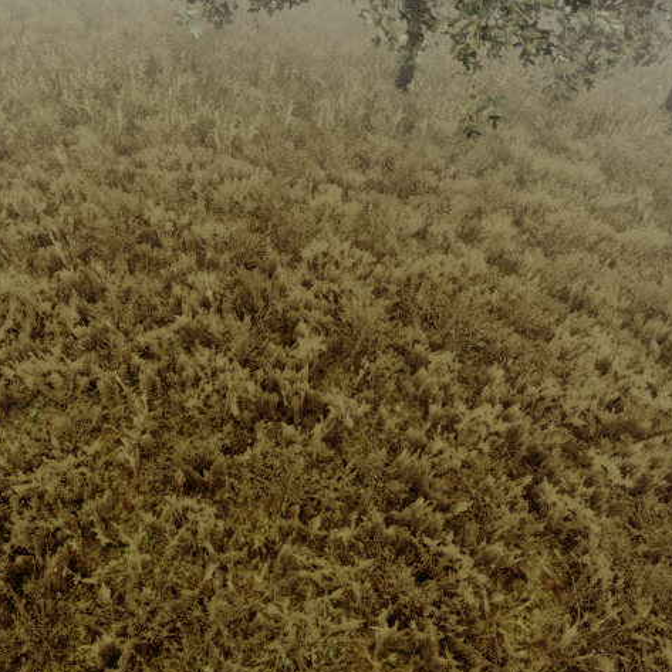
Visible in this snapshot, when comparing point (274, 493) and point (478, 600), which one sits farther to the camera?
point (274, 493)

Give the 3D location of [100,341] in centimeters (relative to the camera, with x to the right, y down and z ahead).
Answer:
(-240, 5, 444)

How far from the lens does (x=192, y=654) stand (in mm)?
2896

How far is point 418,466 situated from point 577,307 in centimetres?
355

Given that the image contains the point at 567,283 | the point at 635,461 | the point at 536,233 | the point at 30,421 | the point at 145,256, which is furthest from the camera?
the point at 536,233

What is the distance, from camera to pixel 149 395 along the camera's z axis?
4.16 metres

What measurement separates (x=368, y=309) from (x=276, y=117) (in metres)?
5.71

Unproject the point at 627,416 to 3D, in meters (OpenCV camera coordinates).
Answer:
(2.72, 0.74, 4.54)

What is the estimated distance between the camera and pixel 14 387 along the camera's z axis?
3.79 meters

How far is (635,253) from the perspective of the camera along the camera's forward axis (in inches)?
273

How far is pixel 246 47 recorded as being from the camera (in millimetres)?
11669

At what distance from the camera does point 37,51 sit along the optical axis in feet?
29.6

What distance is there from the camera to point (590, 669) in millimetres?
3189

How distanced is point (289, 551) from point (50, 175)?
6.08 meters

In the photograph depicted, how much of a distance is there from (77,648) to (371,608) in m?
1.92

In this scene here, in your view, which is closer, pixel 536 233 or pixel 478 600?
pixel 478 600

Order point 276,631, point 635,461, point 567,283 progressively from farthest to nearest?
point 567,283
point 635,461
point 276,631

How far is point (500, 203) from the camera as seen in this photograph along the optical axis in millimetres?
7041

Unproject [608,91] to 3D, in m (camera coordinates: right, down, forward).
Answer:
(7.35, -6.69, 12.66)

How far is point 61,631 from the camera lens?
8.89ft

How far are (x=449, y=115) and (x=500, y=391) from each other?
6832 millimetres

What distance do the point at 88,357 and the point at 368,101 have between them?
7103mm

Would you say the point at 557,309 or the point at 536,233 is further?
the point at 536,233
